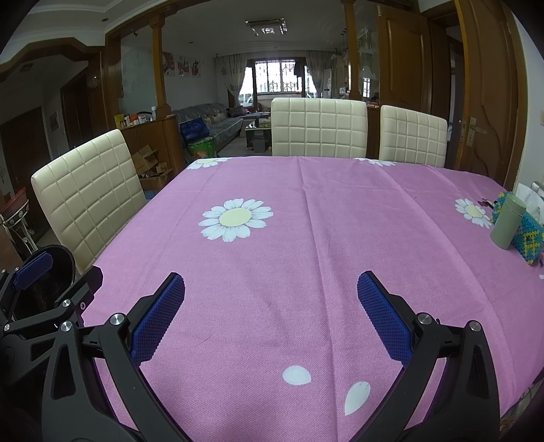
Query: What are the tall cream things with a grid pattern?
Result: They are chairs with padded backs.
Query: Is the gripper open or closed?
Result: The gripper is open.
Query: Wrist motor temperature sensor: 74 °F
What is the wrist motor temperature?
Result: 74 °F
Query: Is the gap between the camera and point (446, 245) smaller than 0.23 metres?
Result: no
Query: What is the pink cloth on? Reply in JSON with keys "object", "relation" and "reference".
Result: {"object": "pink cloth", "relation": "on", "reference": "table"}
